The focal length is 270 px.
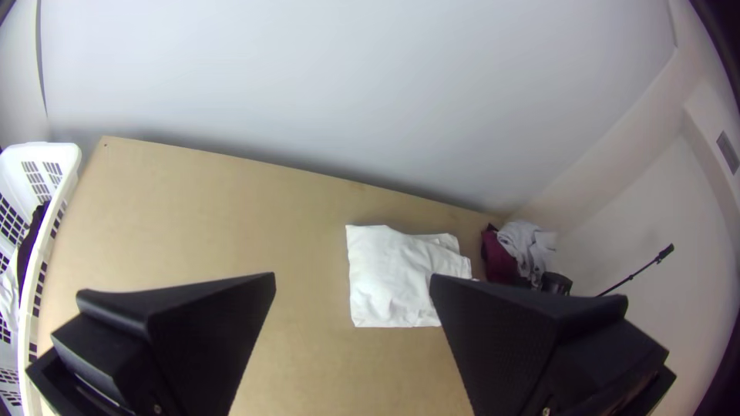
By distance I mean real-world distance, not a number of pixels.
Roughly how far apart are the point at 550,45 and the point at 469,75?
0.256 m

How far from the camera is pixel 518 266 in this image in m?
0.634

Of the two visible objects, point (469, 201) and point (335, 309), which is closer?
point (335, 309)

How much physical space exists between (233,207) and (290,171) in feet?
0.511

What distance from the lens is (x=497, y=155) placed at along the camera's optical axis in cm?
75.3

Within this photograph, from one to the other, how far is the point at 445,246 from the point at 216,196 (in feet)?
1.590

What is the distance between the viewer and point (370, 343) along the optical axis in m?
0.414

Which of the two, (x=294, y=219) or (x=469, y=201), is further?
(x=469, y=201)

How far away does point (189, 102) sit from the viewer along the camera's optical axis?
479mm

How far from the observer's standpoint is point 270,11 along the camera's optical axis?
1.180 feet

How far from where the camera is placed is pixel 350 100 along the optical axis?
1.810ft

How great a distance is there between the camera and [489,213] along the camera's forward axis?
107.7 centimetres

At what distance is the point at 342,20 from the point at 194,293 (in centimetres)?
50.3

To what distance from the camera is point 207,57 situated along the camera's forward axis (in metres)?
0.406

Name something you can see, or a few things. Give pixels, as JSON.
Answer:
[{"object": "white basket", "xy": [34, 285]}]

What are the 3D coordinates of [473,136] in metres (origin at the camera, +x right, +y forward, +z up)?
(0.347, 0.677, 0.216)

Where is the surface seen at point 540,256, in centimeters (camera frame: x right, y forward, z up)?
(52.5, 59.5, -12.0)
